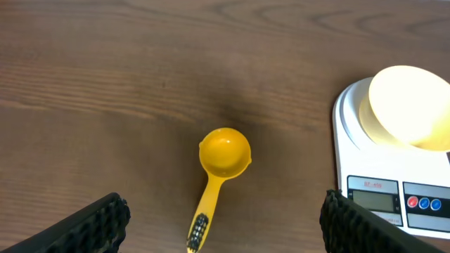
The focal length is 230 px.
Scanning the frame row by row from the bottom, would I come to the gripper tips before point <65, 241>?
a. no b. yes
a. no
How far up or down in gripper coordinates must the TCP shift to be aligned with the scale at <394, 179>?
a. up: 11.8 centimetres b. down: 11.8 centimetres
b. down: 11.8 centimetres
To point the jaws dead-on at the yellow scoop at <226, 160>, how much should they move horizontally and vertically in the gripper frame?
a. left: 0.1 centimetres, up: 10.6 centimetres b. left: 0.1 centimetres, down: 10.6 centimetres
b. left: 0.1 centimetres, down: 10.6 centimetres
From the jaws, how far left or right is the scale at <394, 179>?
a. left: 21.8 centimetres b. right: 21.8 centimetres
b. right: 21.8 centimetres
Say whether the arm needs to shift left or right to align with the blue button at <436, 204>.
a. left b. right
b. right
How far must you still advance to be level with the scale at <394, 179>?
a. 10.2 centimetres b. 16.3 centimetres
b. 16.3 centimetres
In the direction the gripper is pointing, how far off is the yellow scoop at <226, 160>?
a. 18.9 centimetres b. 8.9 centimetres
a. 18.9 centimetres
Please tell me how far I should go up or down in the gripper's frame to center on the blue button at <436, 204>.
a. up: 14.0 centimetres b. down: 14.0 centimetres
b. down: 14.0 centimetres
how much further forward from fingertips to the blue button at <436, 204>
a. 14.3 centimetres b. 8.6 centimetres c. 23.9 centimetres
a. 14.3 centimetres
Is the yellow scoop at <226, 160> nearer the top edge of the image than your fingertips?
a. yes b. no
a. yes
